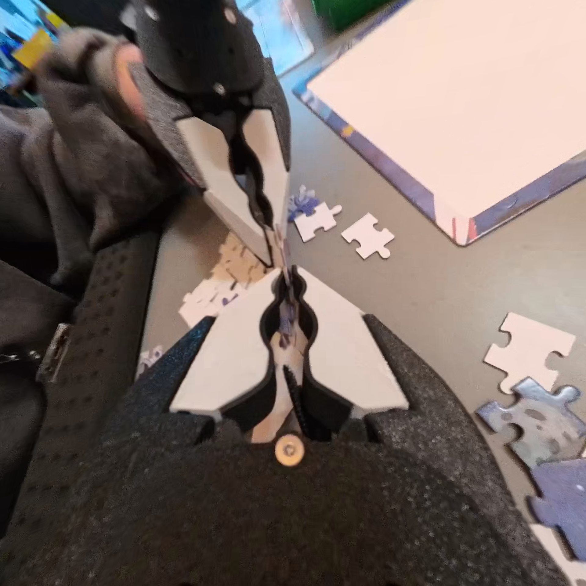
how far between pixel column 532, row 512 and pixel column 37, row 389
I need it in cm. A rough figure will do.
Approx. 47 centimeters.
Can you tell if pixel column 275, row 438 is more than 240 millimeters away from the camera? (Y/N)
N.
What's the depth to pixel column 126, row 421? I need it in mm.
Approx. 61 millimeters.
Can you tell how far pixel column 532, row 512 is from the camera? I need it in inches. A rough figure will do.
Approx. 4 inches.
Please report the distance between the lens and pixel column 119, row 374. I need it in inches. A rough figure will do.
Approx. 9 inches.
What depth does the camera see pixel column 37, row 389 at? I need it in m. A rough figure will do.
Approx. 0.31 meters.
